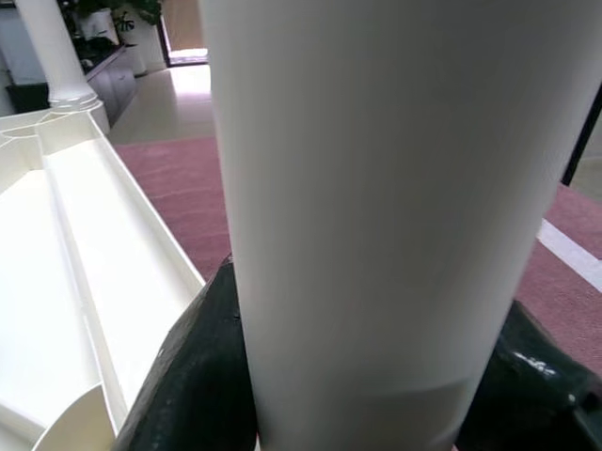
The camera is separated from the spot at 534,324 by 0.062 meters.
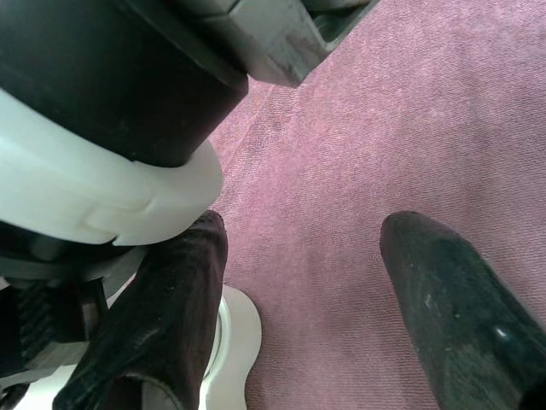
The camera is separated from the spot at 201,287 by 0.066 meters.
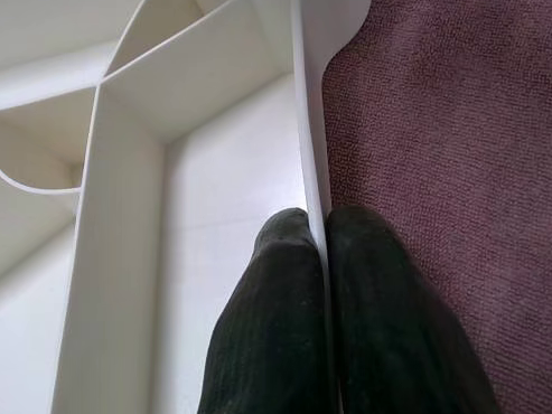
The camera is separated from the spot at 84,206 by 0.114 meters.
